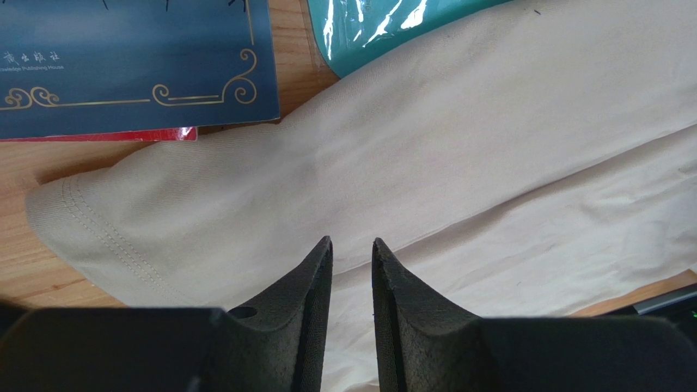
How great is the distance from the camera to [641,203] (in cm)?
28.6

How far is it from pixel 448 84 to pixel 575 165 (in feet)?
0.414

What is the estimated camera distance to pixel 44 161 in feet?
0.489

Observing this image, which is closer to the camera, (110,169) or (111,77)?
(111,77)

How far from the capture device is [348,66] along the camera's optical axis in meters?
0.159

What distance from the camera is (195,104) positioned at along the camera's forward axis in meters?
0.116

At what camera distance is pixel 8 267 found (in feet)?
0.570

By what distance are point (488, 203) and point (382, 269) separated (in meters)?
0.156

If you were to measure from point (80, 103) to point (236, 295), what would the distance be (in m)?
0.150

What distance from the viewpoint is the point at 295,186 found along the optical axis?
0.187m

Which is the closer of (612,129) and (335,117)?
(335,117)

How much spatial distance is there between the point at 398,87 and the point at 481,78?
1.75 inches

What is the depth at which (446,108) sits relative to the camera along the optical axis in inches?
7.11

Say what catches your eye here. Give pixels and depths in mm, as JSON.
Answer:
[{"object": "blue book", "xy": [131, 66], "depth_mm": 106}]

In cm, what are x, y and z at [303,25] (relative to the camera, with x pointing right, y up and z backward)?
(-2.0, 7.1, -14.3)

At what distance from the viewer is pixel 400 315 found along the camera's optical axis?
0.072 m

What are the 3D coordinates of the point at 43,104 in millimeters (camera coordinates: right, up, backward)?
(-94, 29, -106)

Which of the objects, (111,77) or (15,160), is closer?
(111,77)
